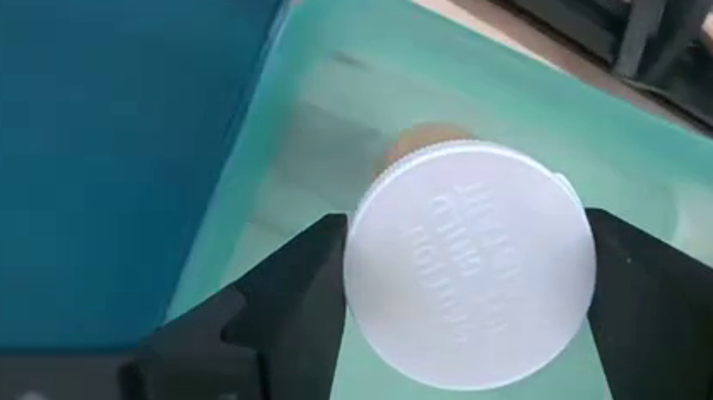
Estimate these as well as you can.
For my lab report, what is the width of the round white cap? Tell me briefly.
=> Width-wise, the round white cap comes in at 4.4cm.
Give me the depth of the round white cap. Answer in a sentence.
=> Looking through the camera, the round white cap is about 9.6cm away.
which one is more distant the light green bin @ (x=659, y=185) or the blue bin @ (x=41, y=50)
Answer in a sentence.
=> Of the light green bin @ (x=659, y=185) and the blue bin @ (x=41, y=50), the one farther from the camera is the light green bin.
